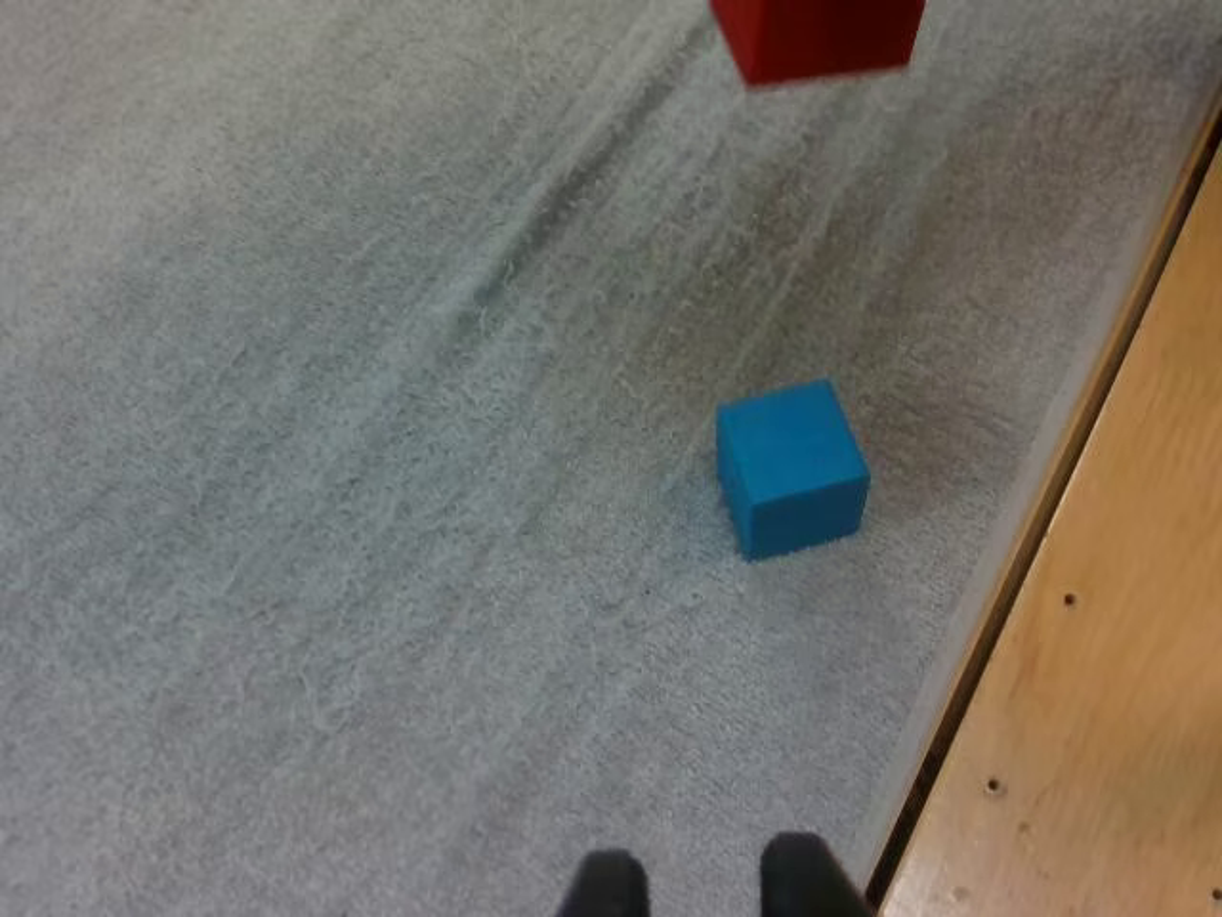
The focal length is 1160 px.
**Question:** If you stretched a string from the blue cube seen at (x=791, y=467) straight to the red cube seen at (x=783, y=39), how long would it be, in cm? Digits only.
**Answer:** 14.6

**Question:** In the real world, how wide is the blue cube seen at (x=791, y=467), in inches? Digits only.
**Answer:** 1.9

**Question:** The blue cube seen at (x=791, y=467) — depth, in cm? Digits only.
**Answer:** 37.3

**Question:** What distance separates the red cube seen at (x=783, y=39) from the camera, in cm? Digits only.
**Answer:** 26.4

